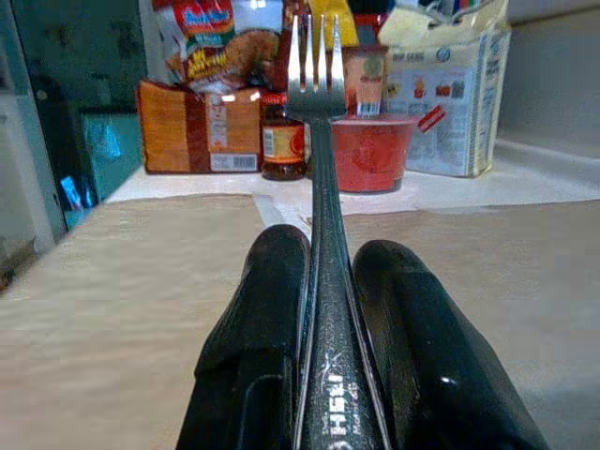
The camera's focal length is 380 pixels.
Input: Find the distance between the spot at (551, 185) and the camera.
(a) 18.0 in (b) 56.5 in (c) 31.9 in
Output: a
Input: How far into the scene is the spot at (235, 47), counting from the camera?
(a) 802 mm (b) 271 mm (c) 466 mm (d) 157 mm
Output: c
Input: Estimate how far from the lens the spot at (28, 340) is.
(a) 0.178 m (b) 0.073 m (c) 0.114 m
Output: a
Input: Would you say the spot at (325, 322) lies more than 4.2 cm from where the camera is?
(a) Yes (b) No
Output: a
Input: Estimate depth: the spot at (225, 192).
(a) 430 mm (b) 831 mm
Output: a
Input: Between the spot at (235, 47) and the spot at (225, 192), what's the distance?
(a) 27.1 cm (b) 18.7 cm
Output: b
